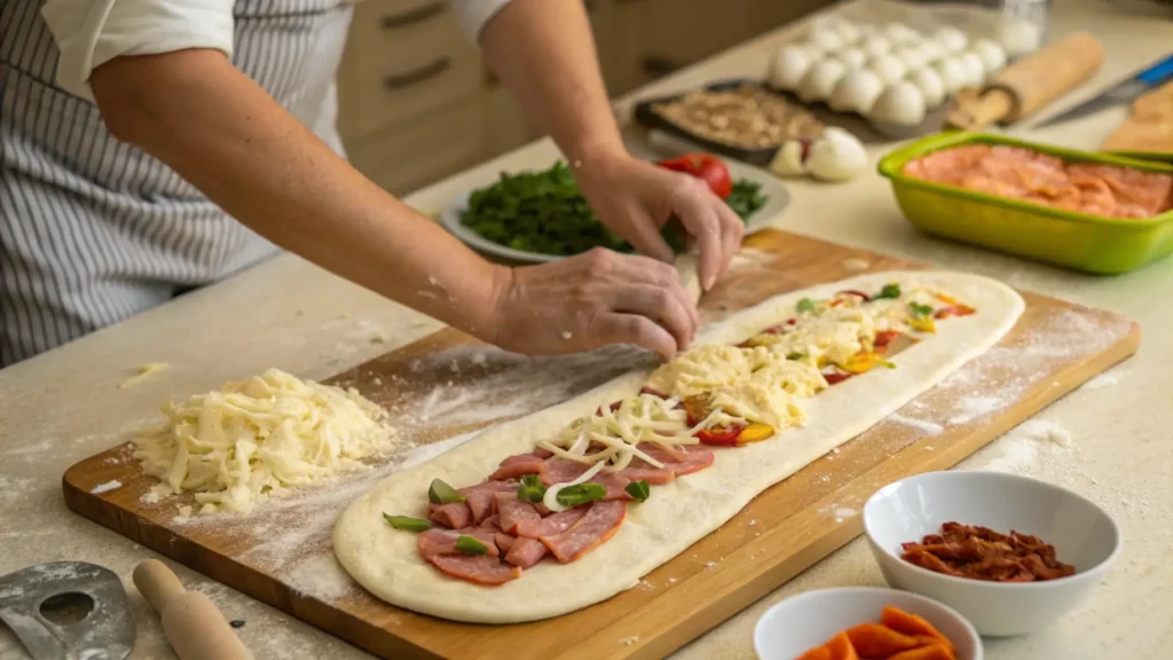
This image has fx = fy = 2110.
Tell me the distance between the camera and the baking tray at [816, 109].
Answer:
Approx. 1.90 meters
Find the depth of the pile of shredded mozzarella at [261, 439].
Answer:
Approx. 1.29 meters
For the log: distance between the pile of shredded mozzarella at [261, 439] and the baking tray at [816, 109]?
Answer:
Approx. 0.78 meters
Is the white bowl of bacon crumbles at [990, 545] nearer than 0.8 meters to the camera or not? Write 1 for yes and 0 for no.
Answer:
0
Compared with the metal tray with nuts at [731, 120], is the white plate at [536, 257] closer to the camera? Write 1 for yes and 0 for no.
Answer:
1
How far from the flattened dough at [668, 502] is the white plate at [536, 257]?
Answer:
Approx. 0.37 meters
